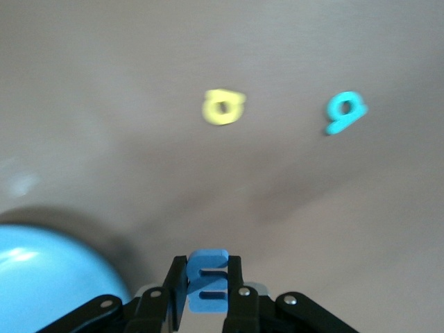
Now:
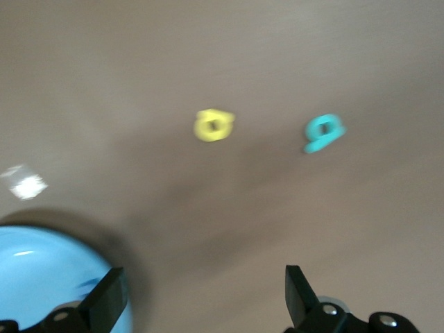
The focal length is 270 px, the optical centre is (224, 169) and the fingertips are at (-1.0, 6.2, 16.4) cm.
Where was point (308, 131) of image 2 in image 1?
[328, 109]
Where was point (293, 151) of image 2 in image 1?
[311, 133]
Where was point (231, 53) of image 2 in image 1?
[241, 26]
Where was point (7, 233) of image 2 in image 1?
[2, 234]
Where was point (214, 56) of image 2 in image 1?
[222, 31]
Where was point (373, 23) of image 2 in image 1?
out of view
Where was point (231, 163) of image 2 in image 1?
[242, 149]
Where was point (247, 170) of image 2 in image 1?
[260, 156]
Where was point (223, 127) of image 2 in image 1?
[233, 109]
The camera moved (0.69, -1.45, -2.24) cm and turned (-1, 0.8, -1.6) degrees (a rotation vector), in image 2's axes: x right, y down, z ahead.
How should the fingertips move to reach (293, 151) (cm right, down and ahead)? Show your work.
Match in image 1: (311, 133)
Lens distortion: small
With the camera's turn undone = (311, 133) rotated by (1, -0.8, 1.6) degrees = (308, 131)
Shift in y = 131 - 151 = -20 px
Pixels from centre = 131 - 169 = -38 px
Depth = (focal length × move down - pixels from centre × move ahead) / shift = (270 × (-1.45) - (-38) × (-2.24)) / (-20) = (-391.5 - 85.12) / (-20) = -476.62 / (-20) = 23.8 cm
Right of the camera = (x - centre x) × depth / focal length = (293 - 224) × 23.8 / 270 = 6.1 cm
Down from the camera = (y - centre y) × depth / focal length = (151 - 169) × 23.8 / 270 = -1.6 cm
Offset = (right, down, depth) - fingertips = (6.1, -1.6, 23.8) - (-1.0, 6.2, 16.4) = (7.1, -7.8, 7.4) cm
Between the fingers? no
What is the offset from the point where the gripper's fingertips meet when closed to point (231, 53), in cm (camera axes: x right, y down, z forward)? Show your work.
Match in image 1: (241, 26)
Lens distortion: small
With the camera's turn undone = (241, 26) rotated by (1, -0.8, 1.6) degrees = (241, 21)
Shift in y = 21 - 53 = -32 px
Pixels from centre = 21 - 169 = -148 px
Depth = (focal length × move down - pixels from centre × move ahead) / shift = (270 × (-1.45) - (-148) × (-2.24)) / (-32) = (-391.5 - 331.52) / (-32) = -723.02 / (-32) = 22.6 cm
Right of the camera = (x - centre x) × depth / focal length = (231 - 224) × 22.6 / 270 = 0.6 cm
Down from the camera = (y - centre y) × depth / focal length = (53 - 169) × 22.6 / 270 = -9.7 cm
Offset = (right, down, depth) - fingertips = (0.6, -9.7, 22.6) - (-1.0, 6.2, 16.4) = (1.6, -15.9, 6.2) cm
Between the fingers? no
